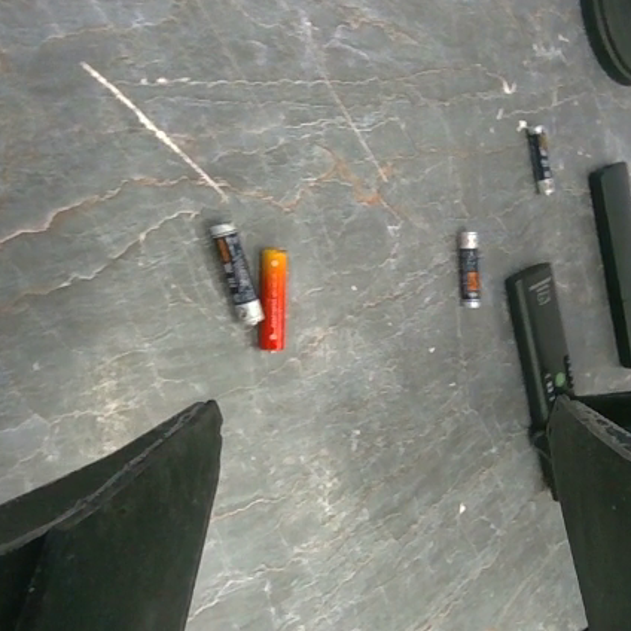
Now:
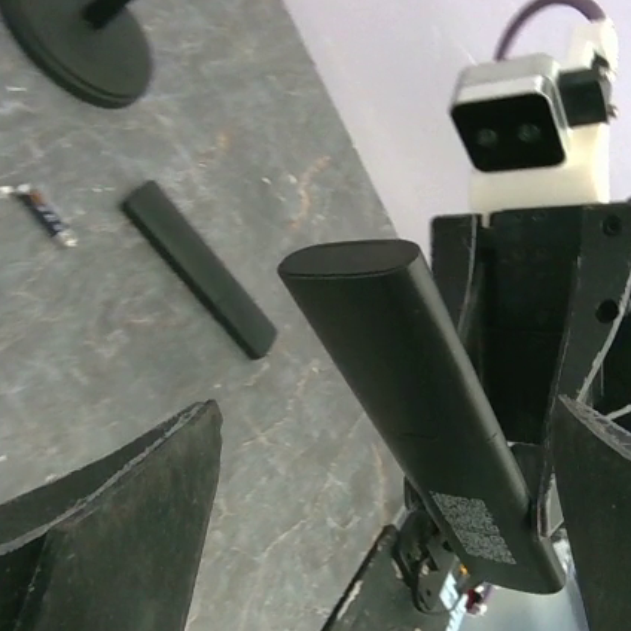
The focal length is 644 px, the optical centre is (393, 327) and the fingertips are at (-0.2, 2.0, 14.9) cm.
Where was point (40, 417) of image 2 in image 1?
[467, 331]
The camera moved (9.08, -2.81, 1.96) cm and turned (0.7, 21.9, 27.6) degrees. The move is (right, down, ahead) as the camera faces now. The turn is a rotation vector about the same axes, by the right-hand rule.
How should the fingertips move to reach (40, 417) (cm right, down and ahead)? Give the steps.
Same point in image 1: (467, 331)
Lens distortion: small
With the camera's turn undone = (467, 331) rotated by (-0.7, -21.9, -27.6) degrees = (221, 363)
Parallax in x = 221 - 40 = 181 px
Pixels from centre = 221 - 393 = -172 px
Depth = (focal length * move right - pixels from centre * move ahead) / parallax = (644 * 9.08 - (-172) * 1.96) / 181 = (5847.52 - (-337.12)) / 181 = 6184.64 / 181 = 34.2 cm
Right of the camera ~ -19.0 cm
Down from the camera ~ 4.8 cm
From the fingertips = (right, down, depth) - fingertips = (-19.0, 4.8, 34.2) - (-0.2, 2.0, 14.9) = (-18.8, 2.8, 19.3) cm
If I closed now, would that point be between the fingertips? no
